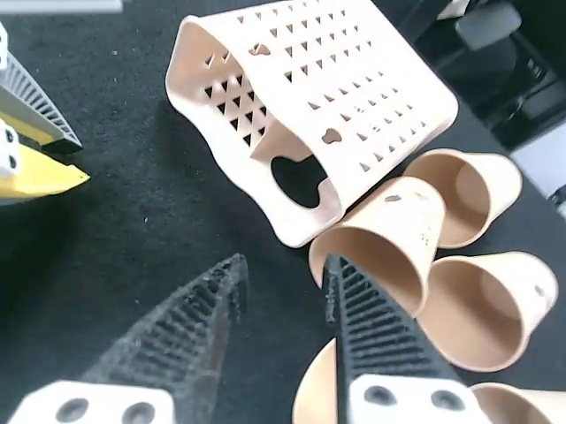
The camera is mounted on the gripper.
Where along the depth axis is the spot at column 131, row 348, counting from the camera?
around 9.0 centimeters

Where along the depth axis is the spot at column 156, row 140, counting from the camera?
around 26.2 centimeters

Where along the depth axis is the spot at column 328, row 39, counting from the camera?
around 26.7 centimeters

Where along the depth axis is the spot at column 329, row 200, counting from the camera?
around 29.6 centimeters

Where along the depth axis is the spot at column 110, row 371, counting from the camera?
around 8.3 centimeters

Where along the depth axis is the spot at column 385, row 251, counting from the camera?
around 28.6 centimeters

